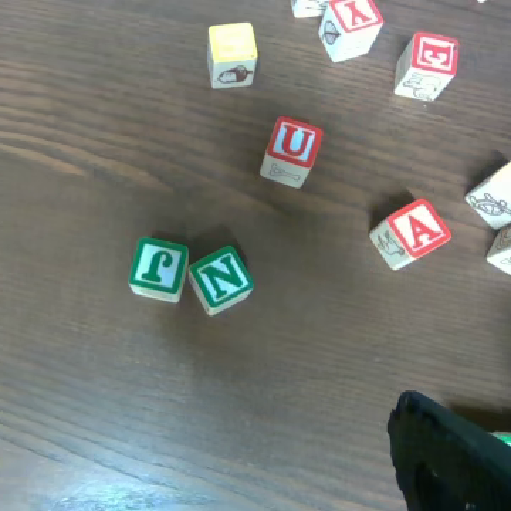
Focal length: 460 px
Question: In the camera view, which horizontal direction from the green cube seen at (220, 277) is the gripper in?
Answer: left

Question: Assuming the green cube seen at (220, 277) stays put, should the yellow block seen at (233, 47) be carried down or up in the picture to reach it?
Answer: down

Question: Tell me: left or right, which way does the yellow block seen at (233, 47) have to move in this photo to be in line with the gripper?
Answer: left

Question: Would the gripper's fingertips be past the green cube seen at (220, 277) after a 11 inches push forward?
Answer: yep

